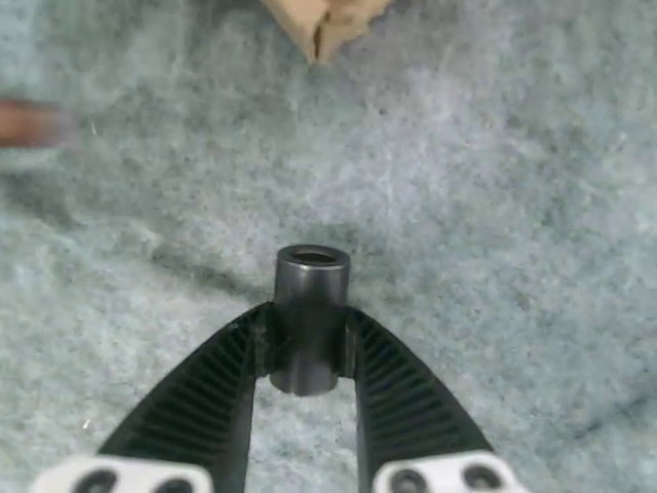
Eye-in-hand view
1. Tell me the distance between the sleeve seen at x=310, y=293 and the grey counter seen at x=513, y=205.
0.062 m.
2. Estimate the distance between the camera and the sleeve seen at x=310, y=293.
0.111 m.
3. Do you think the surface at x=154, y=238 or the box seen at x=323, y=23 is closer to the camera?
The box seen at x=323, y=23.
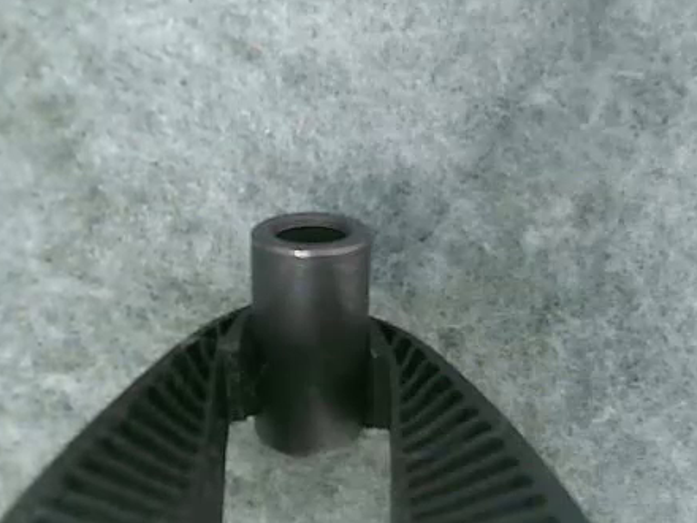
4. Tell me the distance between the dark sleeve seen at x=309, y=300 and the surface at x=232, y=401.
0.020 m.
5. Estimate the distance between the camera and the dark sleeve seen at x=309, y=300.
0.109 m.
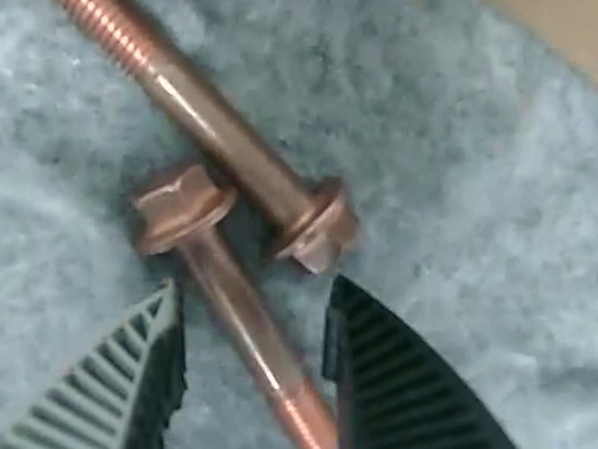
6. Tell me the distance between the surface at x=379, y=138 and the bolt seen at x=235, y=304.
0.042 m.
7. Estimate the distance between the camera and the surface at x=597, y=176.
0.143 m.
